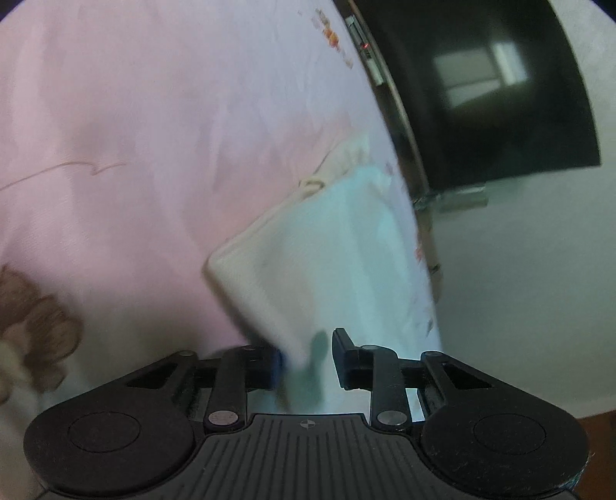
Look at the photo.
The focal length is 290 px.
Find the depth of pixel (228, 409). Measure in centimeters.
6.5
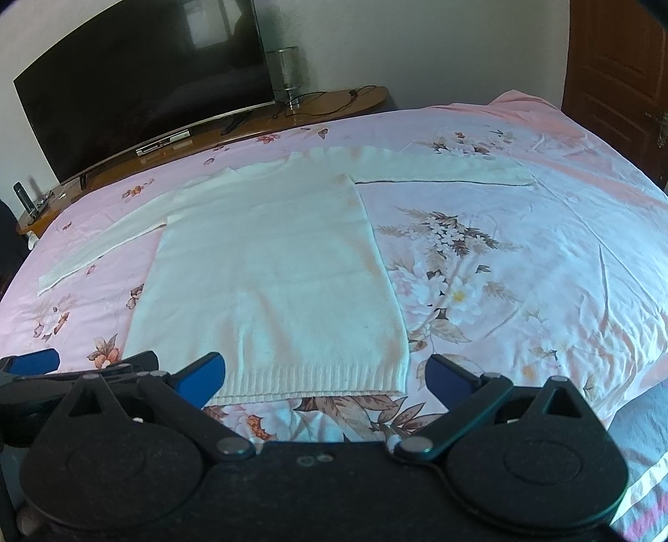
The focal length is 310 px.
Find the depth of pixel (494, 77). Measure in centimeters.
126.3
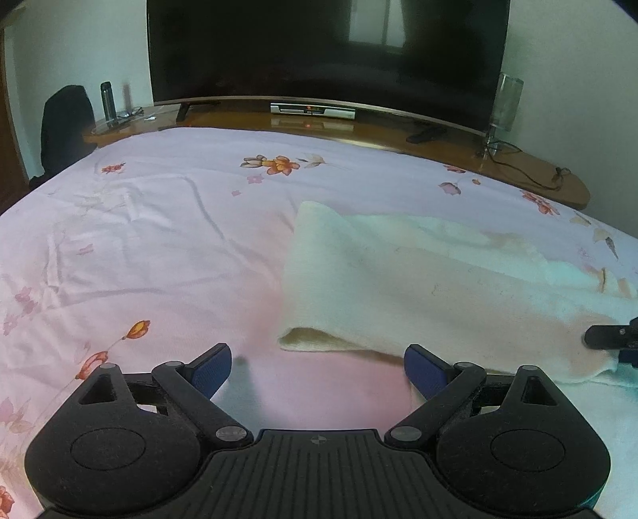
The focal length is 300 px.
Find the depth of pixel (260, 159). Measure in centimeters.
36.4
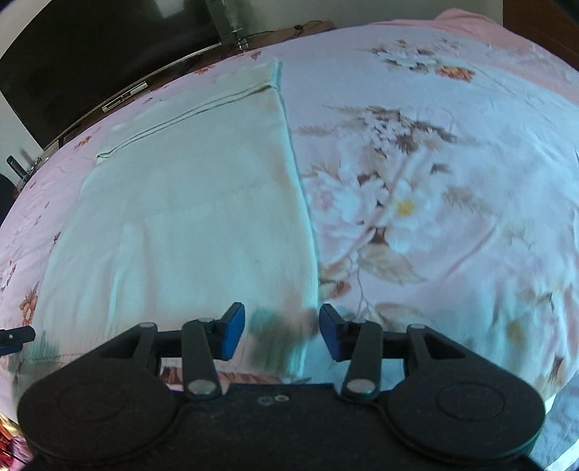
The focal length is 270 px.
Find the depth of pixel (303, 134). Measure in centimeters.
28.7
